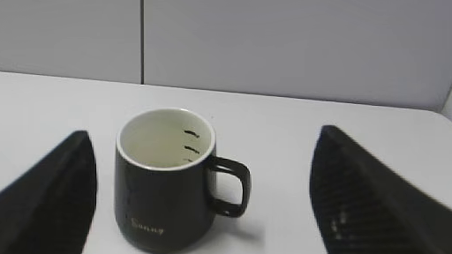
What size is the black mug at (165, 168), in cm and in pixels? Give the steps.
Actual size ≈ 11.5 cm
Endpoints: (135, 117), (205, 235)
Apparent size = √((205 - 135)² + (235 - 117)²) = 137 px
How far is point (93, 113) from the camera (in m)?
0.509
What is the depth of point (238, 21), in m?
0.515
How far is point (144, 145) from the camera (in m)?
0.385
